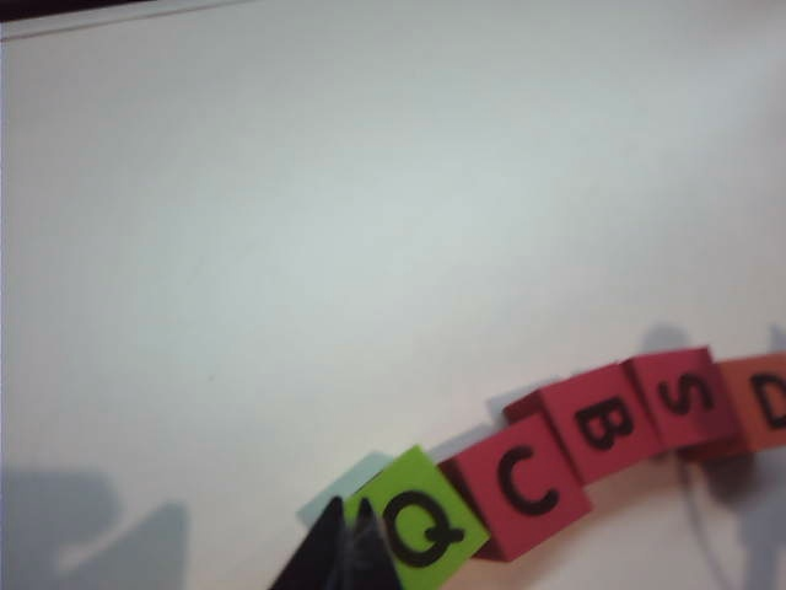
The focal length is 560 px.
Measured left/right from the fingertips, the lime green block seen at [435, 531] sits 2 centimeters to the right.
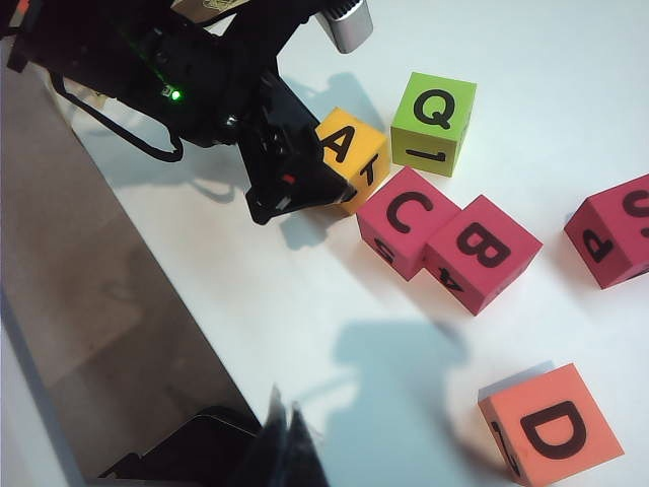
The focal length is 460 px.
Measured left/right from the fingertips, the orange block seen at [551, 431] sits 13 centimeters to the right.
